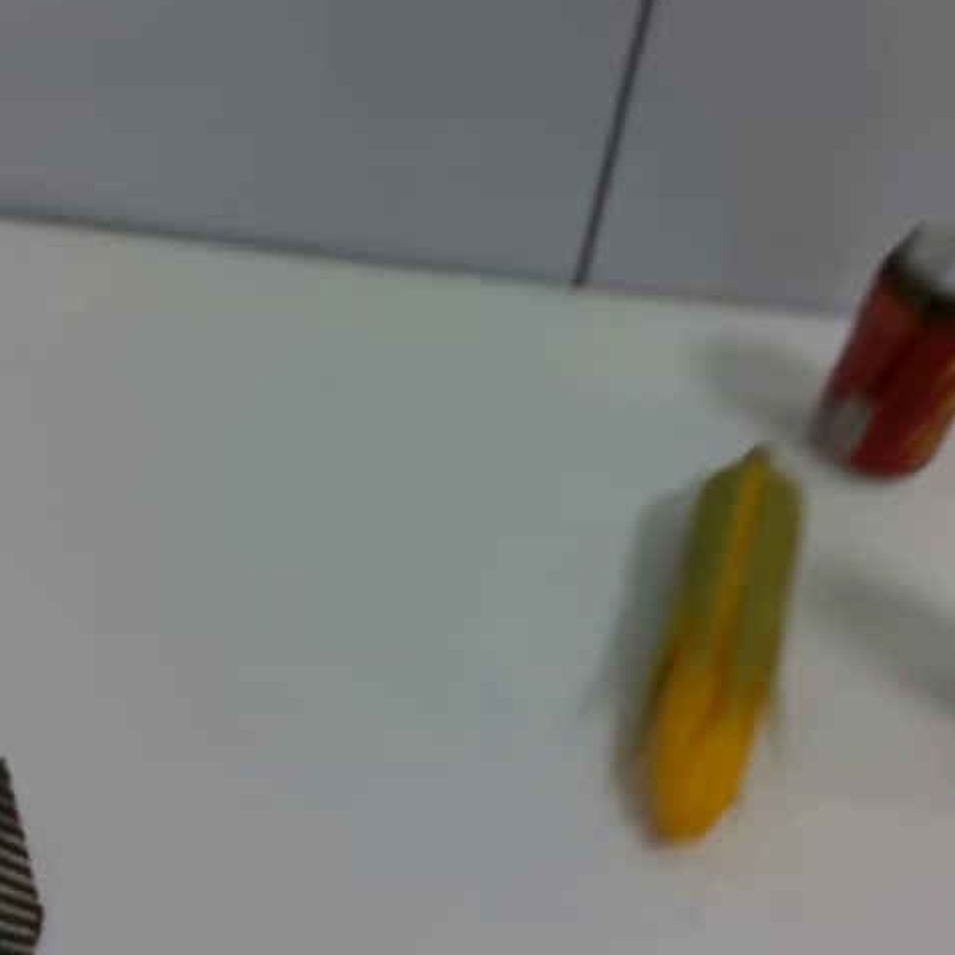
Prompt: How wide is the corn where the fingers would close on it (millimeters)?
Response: 39

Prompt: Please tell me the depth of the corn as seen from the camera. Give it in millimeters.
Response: 414

